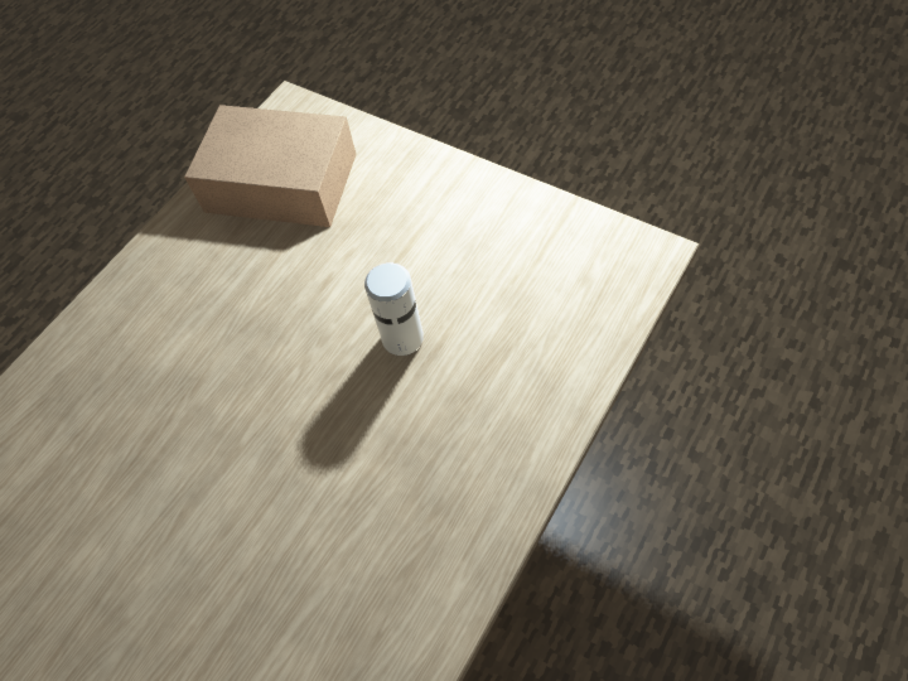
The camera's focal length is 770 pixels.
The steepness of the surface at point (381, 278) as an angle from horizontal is 0 degrees.
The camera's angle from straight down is 30 degrees.
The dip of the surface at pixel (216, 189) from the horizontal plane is 90 degrees.
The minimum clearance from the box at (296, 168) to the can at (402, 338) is 190 millimetres.
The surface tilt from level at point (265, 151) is 0 degrees.
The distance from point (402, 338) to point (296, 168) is 298 millimetres.
